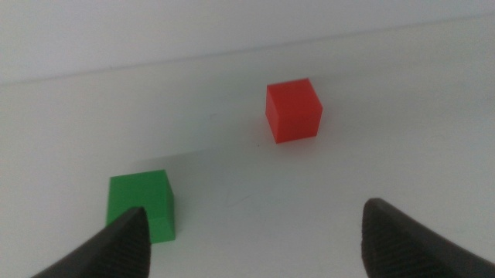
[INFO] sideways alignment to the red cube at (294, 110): 4.8 cm right
